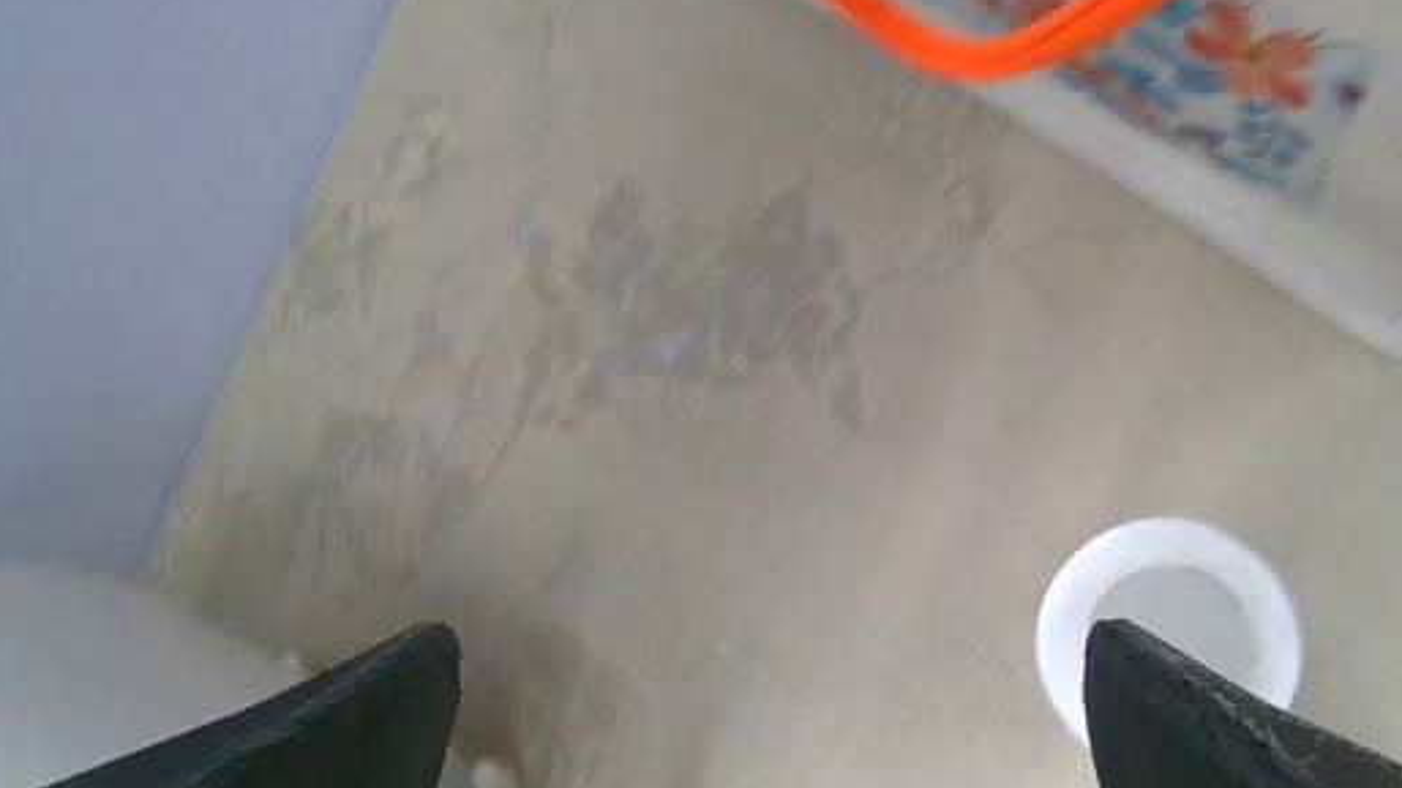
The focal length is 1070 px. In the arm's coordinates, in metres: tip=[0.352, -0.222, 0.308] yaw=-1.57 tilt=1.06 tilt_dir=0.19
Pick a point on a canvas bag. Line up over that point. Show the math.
Canvas bag: pixel (1367, 39)
Spot straight below the gripper: (1036, 673)
Gap right in the image ≈ 0.109 m
Gap up in the image ≈ 0.153 m
Image right, in the arm's axes = (cos(yaw), sin(yaw)) = (cos(-1.57), sin(-1.57)) = (0.001, -1.000)
Image up, in the arm's axes = (-sin(yaw), cos(yaw)) = (1.000, 0.001)
Move = gap right × image right + gap up × image up = 0.109 × (0.001, -1.000) + 0.153 × (1.000, 0.001) = (0.153, -0.109) m
Target = tip + move = (0.352, -0.222) + (0.153, -0.109) = (0.505, -0.331) m
Distance to move = √(0.153² + (-0.109)²) = 0.188 m
Lined up before the move (within 0.02 m)? 0.188 ≥ 0.02, so no
